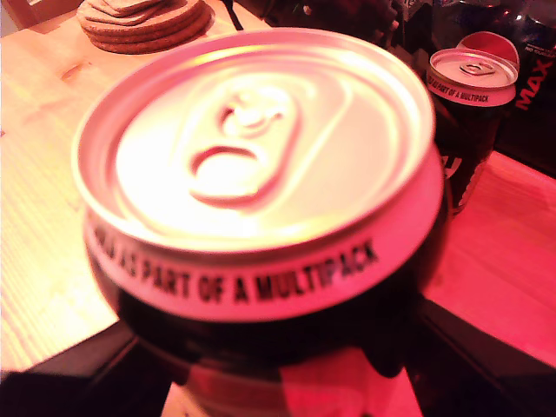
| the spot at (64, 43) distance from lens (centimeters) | 59 |
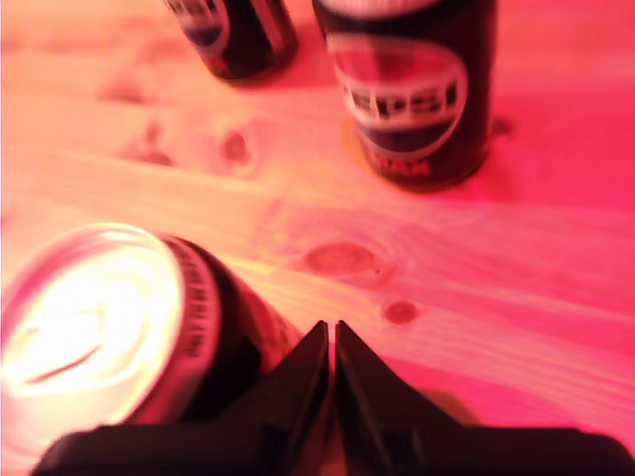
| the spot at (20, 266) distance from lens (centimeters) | 28 |
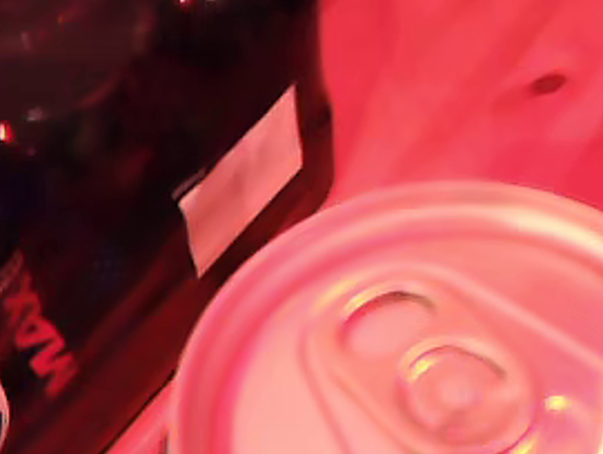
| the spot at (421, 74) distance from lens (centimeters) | 45 |
